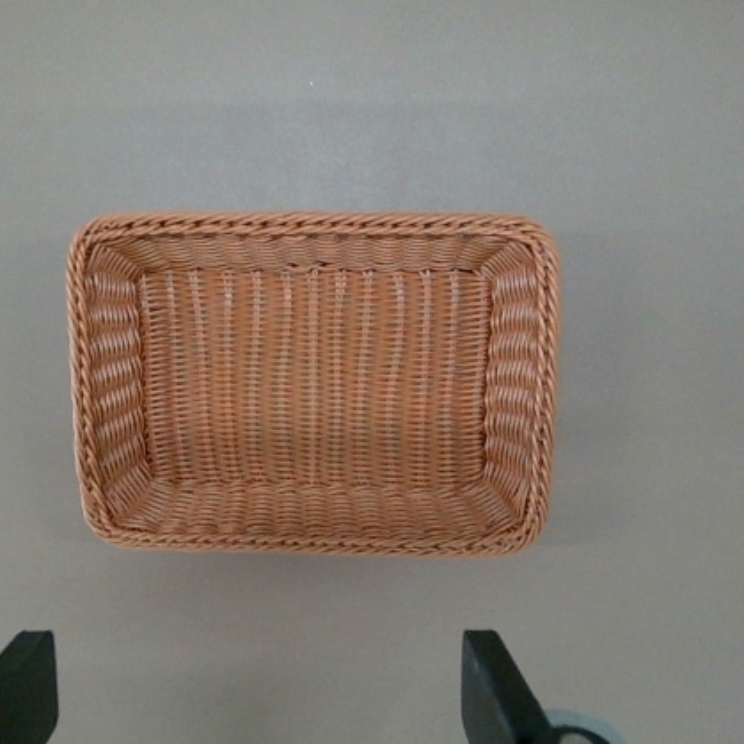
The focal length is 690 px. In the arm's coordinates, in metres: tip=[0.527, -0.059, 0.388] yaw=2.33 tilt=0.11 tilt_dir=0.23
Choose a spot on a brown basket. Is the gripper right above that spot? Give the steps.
Brown basket: pixel (316, 382)
Spot straight below the gripper: (318, 373)
Gap right in the picture ≈ -0.001 m
Gap up in the picture ≈ -0.007 m
Picture right, in the arm's axes = (cos(yaw), sin(yaw)) = (cos(2.33), sin(2.33)) = (-0.688, 0.725)
Picture up, in the arm's axes = (-sin(yaw), cos(yaw)) = (-0.725, -0.688)
Move = gap right * picture right + gap up * picture up = -0.001 * (-0.688, 0.725) + (-0.007) * (-0.725, -0.688) = (0.006, 0.004) m
New position = tip + move = (0.527, -0.059) + (0.006, 0.004) = (0.533, -0.055) m
Length of the move = sqrt(0.006^2 + 0.004^2) = 0.007 m
Lined up (within 0.02 m)? 0.007 < 0.02, so yes
